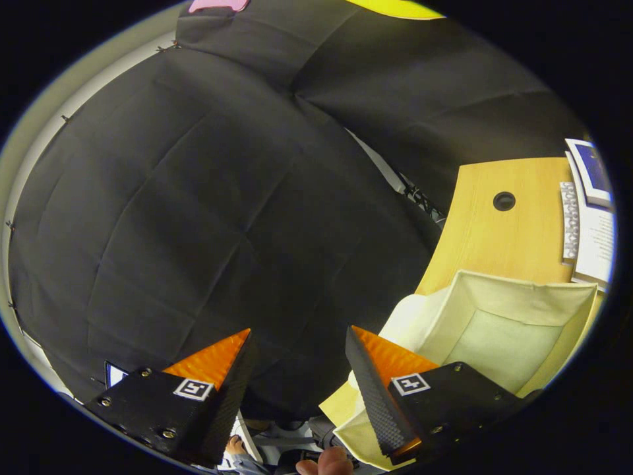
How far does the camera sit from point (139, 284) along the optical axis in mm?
516

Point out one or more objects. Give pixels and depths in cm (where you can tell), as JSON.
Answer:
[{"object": "cream fabric storage box", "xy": [504, 329]}, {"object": "black cloth wall", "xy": [214, 217], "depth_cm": 62.2}, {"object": "wooden table", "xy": [497, 231]}]

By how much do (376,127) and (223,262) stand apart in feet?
2.430

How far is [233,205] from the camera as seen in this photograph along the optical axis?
2.109 ft

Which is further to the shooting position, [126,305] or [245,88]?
[245,88]

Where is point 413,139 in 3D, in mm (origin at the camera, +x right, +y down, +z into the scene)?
(323, -370, 594)

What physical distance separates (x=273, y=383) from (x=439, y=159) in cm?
120.6

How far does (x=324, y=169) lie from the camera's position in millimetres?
746

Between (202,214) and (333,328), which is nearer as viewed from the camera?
(202,214)

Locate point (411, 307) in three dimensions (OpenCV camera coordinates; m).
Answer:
(0.207, 0.168, 0.413)

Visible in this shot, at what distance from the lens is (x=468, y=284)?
20.0 cm

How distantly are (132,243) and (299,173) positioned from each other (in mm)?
624

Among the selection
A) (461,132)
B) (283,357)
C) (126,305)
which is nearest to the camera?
(461,132)

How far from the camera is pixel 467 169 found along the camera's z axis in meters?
0.483

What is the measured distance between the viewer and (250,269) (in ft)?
2.230

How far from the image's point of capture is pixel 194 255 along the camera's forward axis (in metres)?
0.600

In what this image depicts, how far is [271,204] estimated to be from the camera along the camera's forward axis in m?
0.693

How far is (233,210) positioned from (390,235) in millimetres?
634
